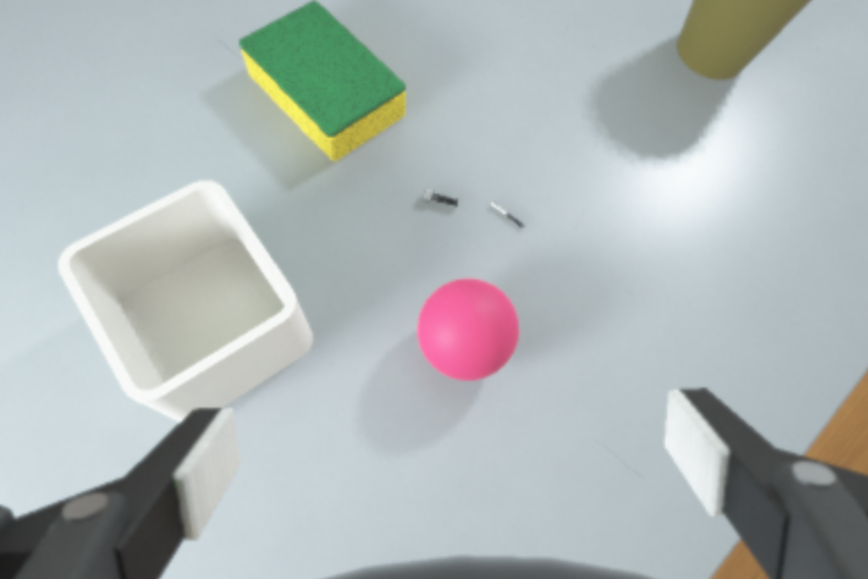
Along the approach direction, how far must the gripper still advance to reach the sponge at 325,79?
12.3 inches.
Would the hand remain short of the bolt at 438,199 following a 9 inches forward move along its axis? (yes/no)
Yes.
From the camera, how far is the ball at 467,330?
11.7 inches.
